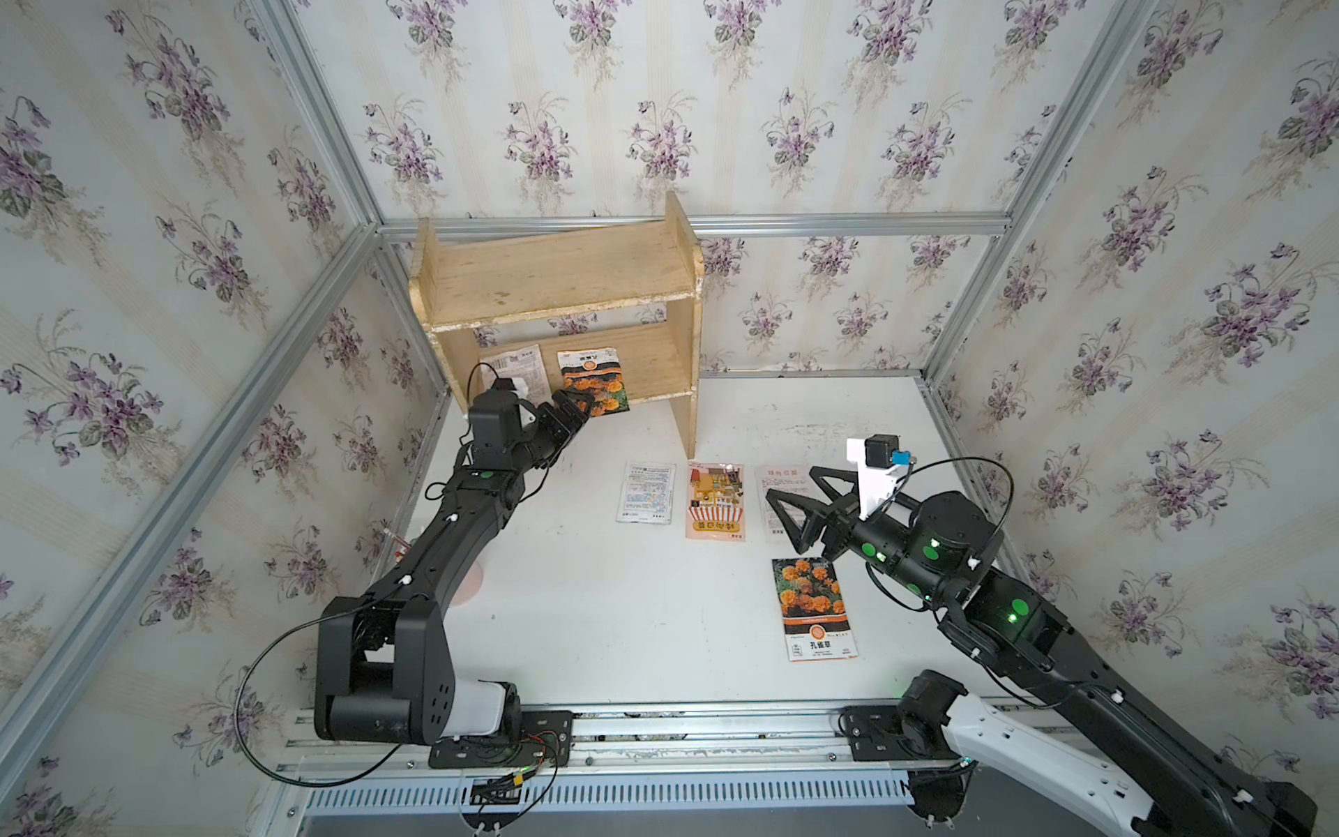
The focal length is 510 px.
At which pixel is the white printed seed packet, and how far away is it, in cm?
(648, 487), 102.7 cm
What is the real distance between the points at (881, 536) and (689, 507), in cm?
49.1
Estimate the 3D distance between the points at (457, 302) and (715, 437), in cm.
59.9
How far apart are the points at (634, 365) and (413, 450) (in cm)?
55.4
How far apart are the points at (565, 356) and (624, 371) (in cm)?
11.5
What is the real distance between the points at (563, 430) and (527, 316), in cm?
17.0
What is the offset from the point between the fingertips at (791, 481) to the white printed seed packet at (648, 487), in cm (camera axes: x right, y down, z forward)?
-19.9, 5.7, 38.1
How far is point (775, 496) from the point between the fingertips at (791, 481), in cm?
5.3
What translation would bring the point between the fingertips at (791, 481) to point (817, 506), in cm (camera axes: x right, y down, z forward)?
0.5, 1.5, -9.6
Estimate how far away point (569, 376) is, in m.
0.920
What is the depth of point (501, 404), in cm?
65.3
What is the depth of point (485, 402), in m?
0.664
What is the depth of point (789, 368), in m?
1.270
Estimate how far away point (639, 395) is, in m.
0.903
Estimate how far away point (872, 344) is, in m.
1.227
